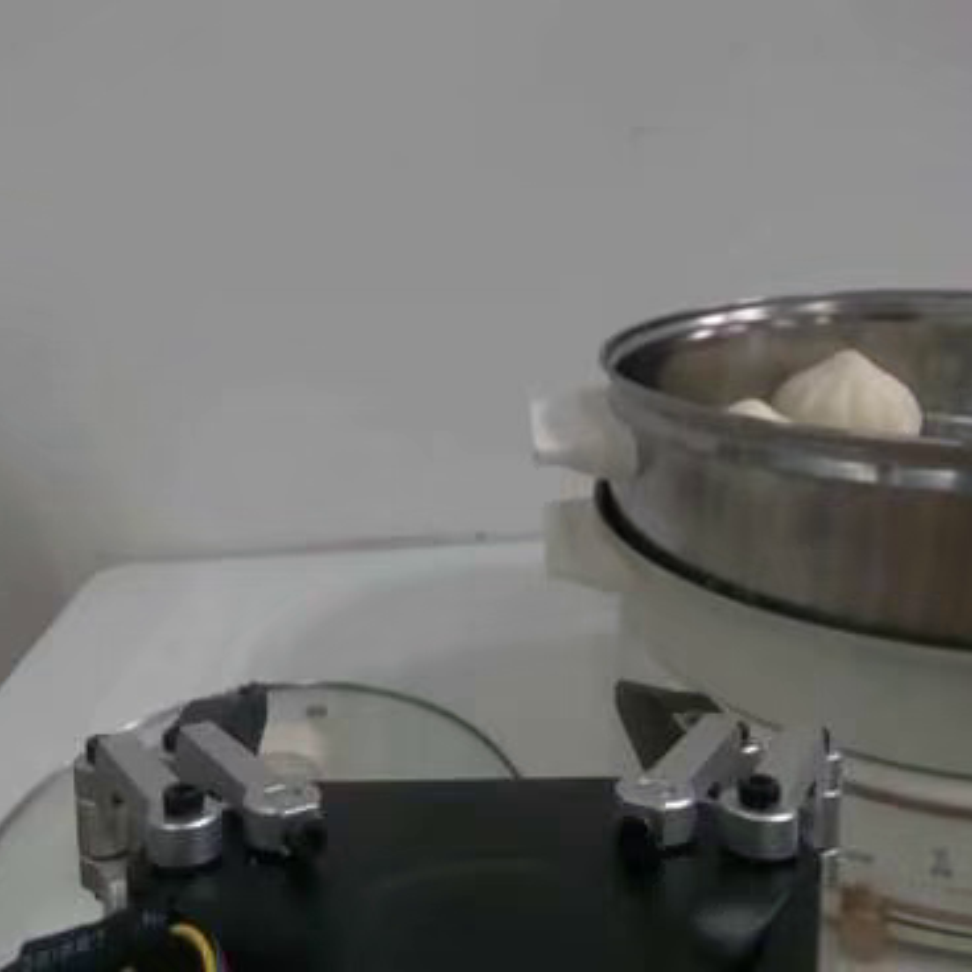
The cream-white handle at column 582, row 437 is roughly 0.044 metres across.
